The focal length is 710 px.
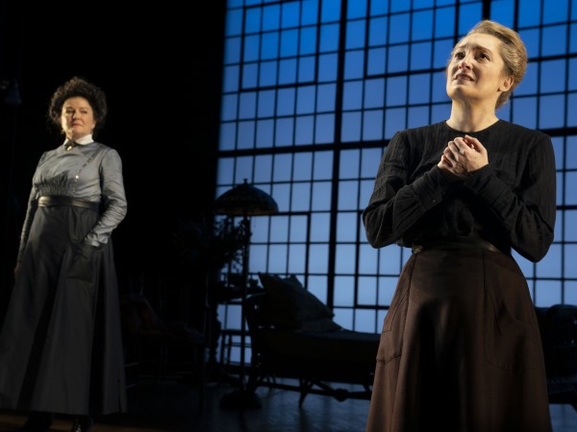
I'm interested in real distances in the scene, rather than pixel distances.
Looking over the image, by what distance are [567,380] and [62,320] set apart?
258 centimetres

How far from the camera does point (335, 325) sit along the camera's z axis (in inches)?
184

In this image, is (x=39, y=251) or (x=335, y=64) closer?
(x=39, y=251)

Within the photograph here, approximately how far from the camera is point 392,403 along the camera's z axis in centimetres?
125

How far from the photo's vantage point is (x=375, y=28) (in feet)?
24.5

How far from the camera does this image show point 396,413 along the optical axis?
121 cm

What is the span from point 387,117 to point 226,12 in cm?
247

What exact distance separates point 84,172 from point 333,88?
493 cm

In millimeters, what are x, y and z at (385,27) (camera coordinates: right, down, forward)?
(1017, -1988, 7427)

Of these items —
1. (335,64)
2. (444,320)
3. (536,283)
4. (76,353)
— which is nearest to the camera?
(444,320)

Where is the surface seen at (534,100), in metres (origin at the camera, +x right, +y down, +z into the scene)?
(2.33, -1.10, 6.67)

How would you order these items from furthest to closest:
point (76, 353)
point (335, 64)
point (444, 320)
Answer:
point (335, 64), point (76, 353), point (444, 320)

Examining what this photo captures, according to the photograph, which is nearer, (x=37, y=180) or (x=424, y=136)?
(x=424, y=136)

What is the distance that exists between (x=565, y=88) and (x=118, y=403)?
5201 millimetres

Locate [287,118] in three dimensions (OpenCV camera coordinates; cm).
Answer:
(-2, -109, 788)

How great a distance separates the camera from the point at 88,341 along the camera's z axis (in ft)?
9.80

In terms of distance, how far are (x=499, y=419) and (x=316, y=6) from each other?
283 inches

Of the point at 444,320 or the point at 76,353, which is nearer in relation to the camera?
the point at 444,320

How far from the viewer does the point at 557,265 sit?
6337mm

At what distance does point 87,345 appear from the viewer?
2.98m

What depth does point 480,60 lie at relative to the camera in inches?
51.5

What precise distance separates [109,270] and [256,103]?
17.2ft

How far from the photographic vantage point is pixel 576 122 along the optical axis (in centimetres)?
645
